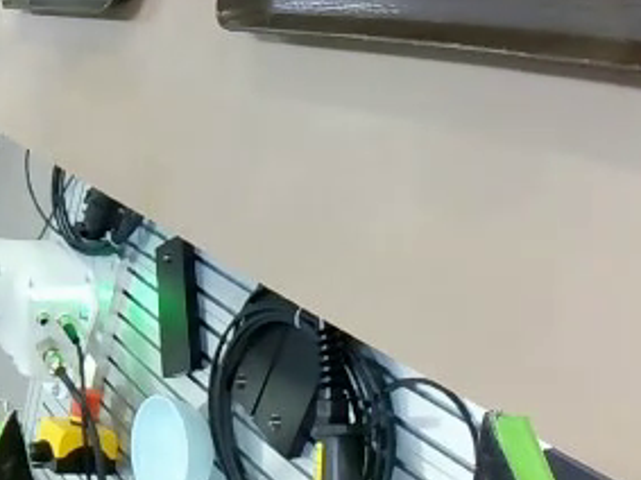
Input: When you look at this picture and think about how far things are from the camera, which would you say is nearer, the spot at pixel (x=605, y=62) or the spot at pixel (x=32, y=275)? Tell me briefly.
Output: The spot at pixel (x=605, y=62).
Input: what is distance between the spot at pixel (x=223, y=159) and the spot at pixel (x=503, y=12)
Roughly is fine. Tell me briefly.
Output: About 25 cm apart.
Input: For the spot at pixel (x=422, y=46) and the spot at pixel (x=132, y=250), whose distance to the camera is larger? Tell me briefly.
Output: It would be the spot at pixel (x=132, y=250).
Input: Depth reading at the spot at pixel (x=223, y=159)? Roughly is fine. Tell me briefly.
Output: The camera is 58 cm from the spot at pixel (x=223, y=159).
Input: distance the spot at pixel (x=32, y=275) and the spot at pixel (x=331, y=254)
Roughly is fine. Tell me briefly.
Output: Roughly 61 cm.
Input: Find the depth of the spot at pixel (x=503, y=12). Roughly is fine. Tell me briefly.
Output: The depth is 39 cm.
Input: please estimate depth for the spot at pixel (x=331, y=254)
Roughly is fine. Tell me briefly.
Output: Its depth is about 48 cm.
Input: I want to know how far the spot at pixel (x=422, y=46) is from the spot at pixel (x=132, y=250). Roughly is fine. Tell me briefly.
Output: Somewhere around 62 cm.
